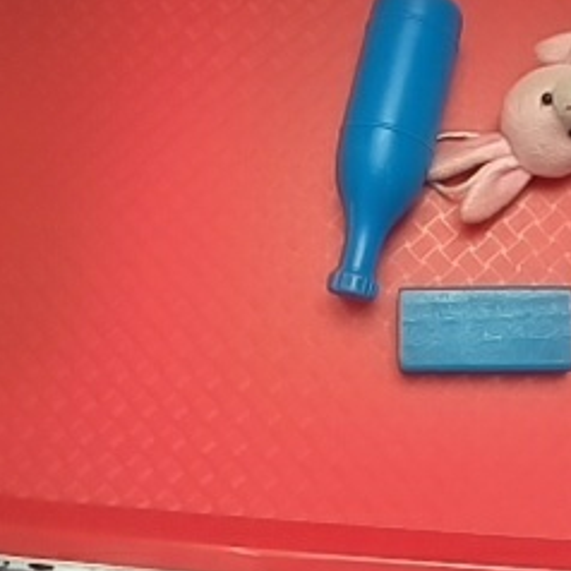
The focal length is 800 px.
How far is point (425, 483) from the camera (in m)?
0.282
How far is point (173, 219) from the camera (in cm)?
29.5
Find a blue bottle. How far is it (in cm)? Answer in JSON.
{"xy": [387, 123], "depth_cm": 26.2}
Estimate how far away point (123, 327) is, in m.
0.292
